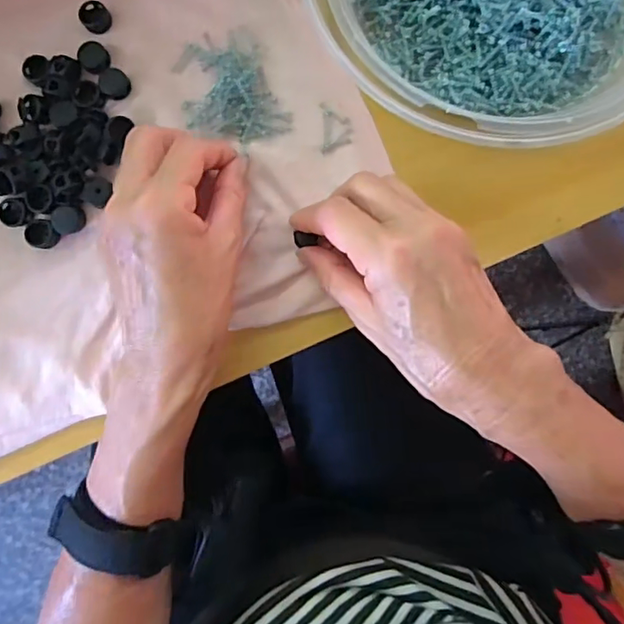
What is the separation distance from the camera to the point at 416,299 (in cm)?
23.8

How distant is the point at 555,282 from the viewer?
0.853 meters

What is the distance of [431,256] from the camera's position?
238 millimetres

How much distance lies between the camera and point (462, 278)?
0.244 metres

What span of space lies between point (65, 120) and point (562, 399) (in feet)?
0.996

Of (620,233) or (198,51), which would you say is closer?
(198,51)

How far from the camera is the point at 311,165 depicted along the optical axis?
305 millimetres

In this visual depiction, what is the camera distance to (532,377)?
0.251 metres

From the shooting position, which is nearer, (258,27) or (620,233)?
(258,27)

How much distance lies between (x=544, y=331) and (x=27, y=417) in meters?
0.740

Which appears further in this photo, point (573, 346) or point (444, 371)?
point (573, 346)

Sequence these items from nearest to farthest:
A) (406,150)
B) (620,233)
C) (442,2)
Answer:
(442,2) → (406,150) → (620,233)

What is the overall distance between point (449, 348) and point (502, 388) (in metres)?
0.030

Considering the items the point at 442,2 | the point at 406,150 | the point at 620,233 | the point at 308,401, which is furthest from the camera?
the point at 620,233

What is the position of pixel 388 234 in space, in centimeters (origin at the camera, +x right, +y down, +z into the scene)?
(3.4, -3.6, 23.8)

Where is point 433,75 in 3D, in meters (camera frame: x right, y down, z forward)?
(0.069, -0.136, 0.290)

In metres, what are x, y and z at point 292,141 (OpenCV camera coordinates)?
(-0.012, -0.102, 0.306)

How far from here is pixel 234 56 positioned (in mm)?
298

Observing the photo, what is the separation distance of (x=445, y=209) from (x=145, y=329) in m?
0.193

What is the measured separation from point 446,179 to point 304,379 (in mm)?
178

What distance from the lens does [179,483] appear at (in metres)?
0.288

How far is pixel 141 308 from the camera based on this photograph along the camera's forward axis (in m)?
0.250

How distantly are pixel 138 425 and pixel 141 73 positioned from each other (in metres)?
0.201
